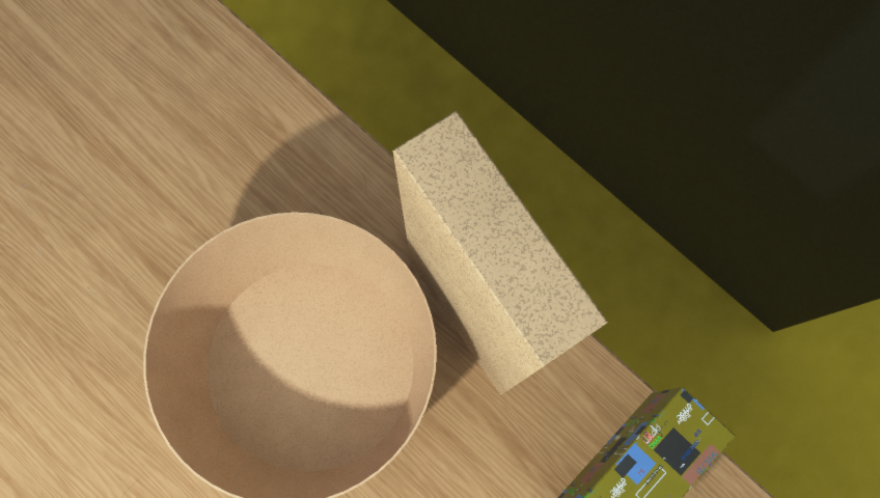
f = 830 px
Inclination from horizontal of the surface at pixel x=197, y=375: 71°
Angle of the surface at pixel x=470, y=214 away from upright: 90°
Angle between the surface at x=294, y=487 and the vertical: 14°
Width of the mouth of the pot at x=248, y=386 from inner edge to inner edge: 171 millimeters
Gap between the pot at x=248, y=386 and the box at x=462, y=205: 11 millimeters
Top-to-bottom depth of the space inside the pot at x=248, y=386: 80 millimeters
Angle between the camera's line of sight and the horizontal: 77°
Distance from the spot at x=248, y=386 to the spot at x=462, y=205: 278 millimeters
